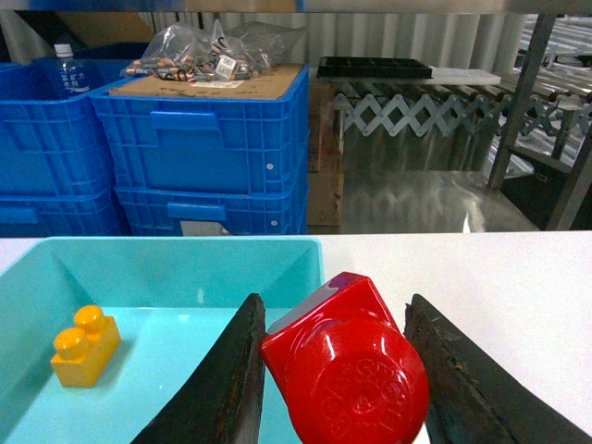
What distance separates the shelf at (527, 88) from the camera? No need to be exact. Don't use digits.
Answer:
One thousand one hundred seventy-three millimetres
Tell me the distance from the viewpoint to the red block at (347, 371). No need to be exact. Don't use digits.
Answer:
Sixty-nine millimetres
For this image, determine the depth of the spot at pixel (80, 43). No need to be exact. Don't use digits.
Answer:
One thousand two hundred ninety-one millimetres
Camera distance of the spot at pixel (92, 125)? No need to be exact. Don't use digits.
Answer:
Six hundred one millimetres
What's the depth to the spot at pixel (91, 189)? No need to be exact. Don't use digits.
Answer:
Six hundred nineteen millimetres
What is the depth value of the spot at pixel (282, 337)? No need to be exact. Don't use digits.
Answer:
Eighty-three millimetres
